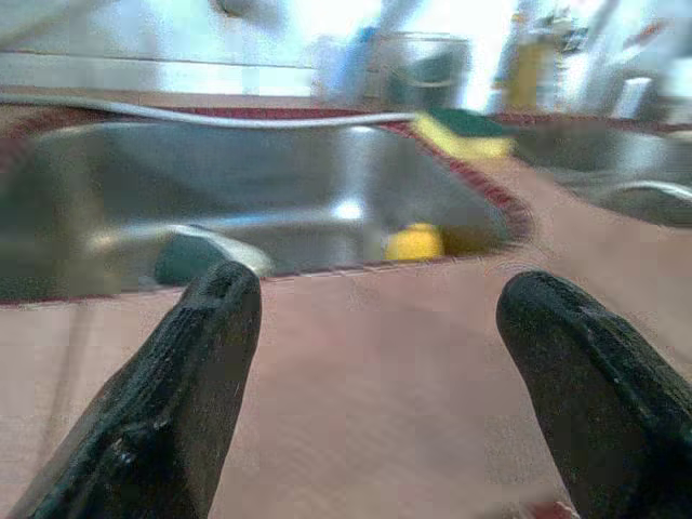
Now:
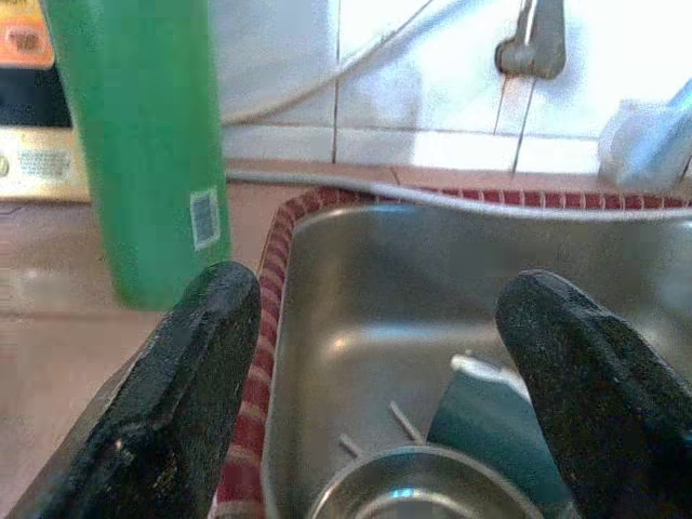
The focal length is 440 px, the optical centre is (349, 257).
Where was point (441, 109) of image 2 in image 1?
[177, 42]
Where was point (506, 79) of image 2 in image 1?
[228, 17]
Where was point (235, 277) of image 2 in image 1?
on the gripper
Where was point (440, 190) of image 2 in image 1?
[175, 108]
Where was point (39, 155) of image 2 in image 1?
out of view
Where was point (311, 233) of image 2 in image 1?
[54, 144]
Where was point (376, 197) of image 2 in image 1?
[117, 114]
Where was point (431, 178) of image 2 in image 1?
[171, 99]
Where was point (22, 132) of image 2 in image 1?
out of view
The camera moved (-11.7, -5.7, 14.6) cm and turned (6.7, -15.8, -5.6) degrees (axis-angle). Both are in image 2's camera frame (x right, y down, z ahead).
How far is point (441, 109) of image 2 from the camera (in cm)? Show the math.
Same point in image 1: (177, 42)
Lens distortion: small
Without the rotation = (177, 42) rotated by (-6.7, 15.8, 5.6) degrees = (328, 104)
Disparity in x = 328 - 441 = -113 px
Pixels from centre = 328 - 349 = -21 px
Depth = (focal length * move right - pixels from centre * move ahead) / disparity = (440 * (-11.7) - (-21) * 14.6) / (-113) = (-5148 - (-306.6)) / (-113) = -4841.4 / (-113) = 42.8 cm
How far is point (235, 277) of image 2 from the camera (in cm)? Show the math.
Same point in image 1: it moves with the camera, so can't triangulate
Depth: about 9.4 cm
